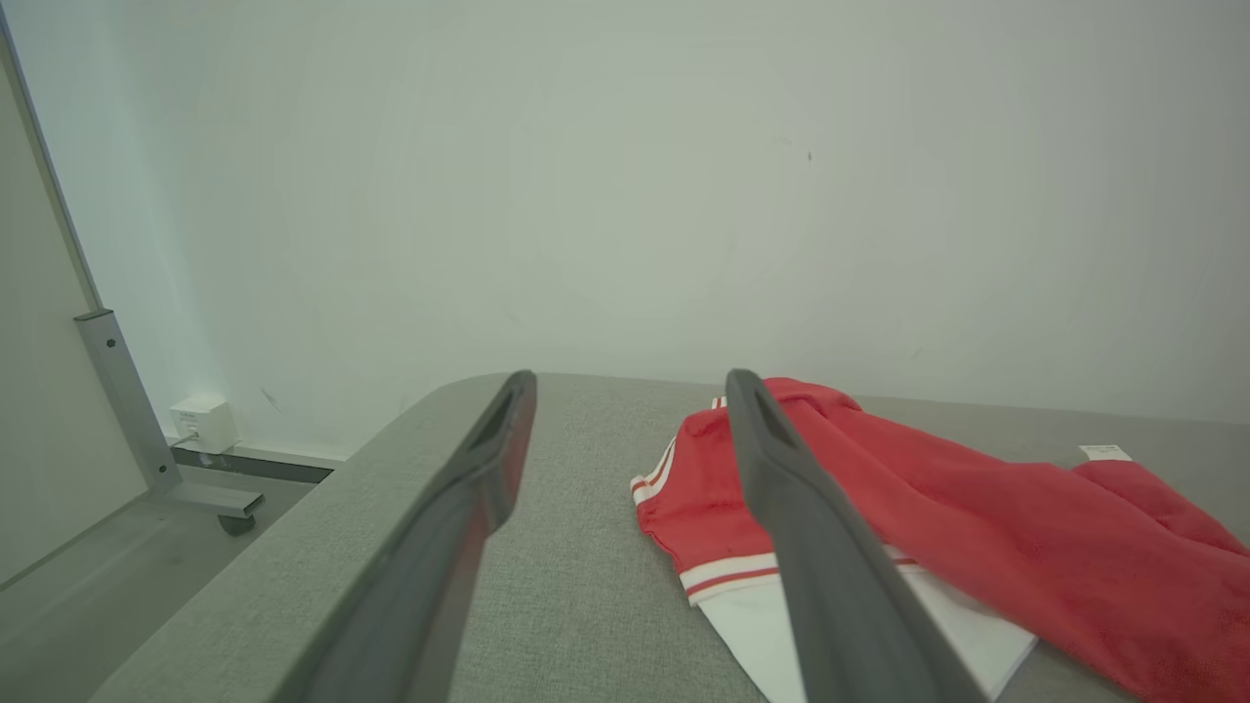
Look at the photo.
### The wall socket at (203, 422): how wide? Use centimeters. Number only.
10.1

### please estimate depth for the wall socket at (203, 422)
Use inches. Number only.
31.6

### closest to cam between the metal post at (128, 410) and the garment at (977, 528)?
garment

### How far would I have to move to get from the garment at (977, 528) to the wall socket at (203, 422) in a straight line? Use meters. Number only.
1.088

